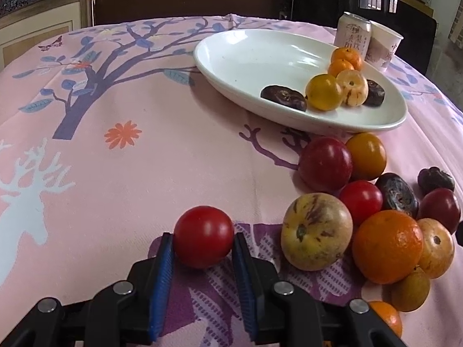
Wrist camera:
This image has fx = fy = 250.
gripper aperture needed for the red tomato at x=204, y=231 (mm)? Close to 27 mm.
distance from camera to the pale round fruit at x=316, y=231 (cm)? The camera is 11.0 cm from the pale round fruit at x=316, y=231.
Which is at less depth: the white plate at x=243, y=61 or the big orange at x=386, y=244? That would be the big orange.
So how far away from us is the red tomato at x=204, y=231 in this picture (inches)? Close to 4.3 in.
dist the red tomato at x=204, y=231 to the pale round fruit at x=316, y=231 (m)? About 0.054 m.
